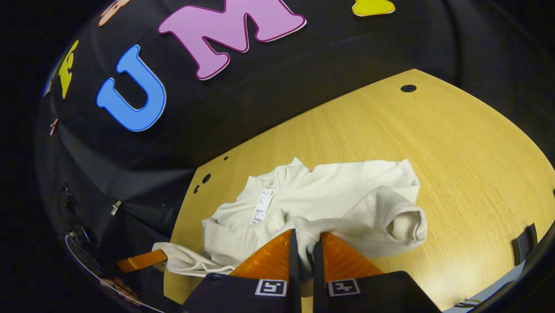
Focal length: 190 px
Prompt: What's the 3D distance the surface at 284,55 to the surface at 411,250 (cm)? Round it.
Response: 54 cm

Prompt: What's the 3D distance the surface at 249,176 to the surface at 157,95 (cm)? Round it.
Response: 39 cm

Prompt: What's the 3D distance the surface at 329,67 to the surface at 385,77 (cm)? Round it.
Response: 23 cm

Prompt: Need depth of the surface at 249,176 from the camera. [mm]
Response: 527 mm

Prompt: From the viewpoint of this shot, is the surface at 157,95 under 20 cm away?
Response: no

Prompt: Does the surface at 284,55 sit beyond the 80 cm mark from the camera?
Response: no

